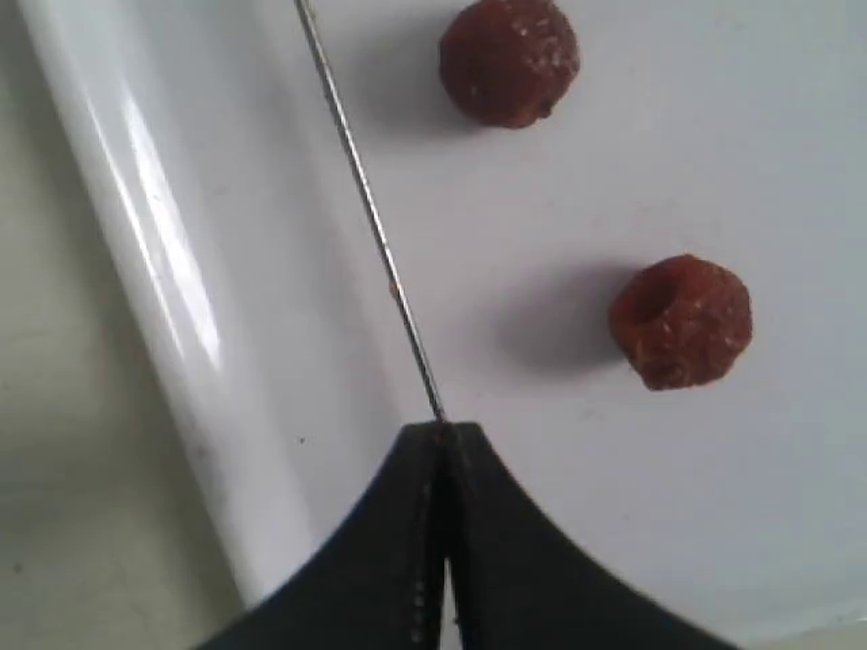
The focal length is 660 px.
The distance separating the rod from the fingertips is 8.6 cm.
